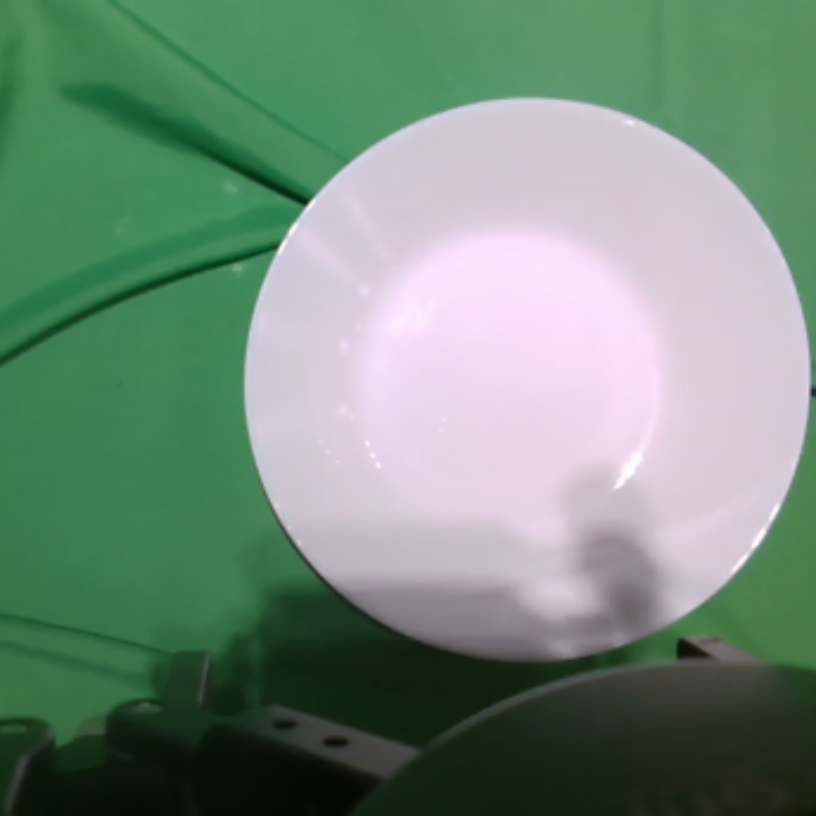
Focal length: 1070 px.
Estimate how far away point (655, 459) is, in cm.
41.4
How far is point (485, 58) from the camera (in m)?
0.42
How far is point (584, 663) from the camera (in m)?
0.42
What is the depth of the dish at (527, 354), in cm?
39.2
